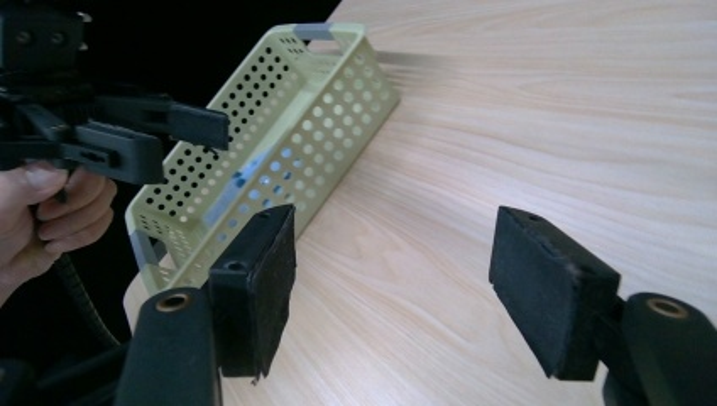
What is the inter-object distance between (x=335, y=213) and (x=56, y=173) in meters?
0.21

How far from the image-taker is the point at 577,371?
70 mm

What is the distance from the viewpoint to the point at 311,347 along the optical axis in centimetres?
28.7

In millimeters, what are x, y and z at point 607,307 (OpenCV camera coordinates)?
(45, 19, 66)

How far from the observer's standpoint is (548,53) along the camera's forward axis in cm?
29.6

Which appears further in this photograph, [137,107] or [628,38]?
[628,38]

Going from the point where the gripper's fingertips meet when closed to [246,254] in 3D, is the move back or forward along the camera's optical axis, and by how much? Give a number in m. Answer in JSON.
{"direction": "back", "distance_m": 0.040}

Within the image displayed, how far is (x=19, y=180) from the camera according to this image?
18.9 cm

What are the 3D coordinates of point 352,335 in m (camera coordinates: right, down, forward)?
(-0.004, 0.098, 0.271)

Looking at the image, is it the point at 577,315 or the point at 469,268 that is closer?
the point at 577,315

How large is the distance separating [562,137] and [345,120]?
0.595ft

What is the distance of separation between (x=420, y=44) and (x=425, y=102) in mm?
97

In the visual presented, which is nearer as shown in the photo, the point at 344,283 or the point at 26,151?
the point at 26,151

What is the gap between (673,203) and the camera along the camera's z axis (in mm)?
195

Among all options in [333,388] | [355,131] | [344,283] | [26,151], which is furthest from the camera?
[355,131]

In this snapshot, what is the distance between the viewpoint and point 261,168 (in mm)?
304

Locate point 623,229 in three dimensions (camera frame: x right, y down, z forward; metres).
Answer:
(0.148, 0.015, 0.203)

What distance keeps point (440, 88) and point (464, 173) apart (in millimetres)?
108

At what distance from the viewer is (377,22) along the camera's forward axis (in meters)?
0.49

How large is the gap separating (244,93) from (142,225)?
201 millimetres

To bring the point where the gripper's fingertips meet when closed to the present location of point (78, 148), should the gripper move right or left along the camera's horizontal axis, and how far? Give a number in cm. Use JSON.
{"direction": "left", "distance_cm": 14.2}

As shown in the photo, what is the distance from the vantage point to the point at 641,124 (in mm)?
225

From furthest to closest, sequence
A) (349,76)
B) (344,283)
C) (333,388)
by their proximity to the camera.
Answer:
(349,76) → (344,283) → (333,388)

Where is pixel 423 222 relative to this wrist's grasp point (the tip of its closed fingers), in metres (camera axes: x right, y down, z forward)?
(0.042, 0.009, 0.172)

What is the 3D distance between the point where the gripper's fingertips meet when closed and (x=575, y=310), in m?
0.06

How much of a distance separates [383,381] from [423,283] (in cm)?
7.0

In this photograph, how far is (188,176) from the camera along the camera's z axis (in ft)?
1.52
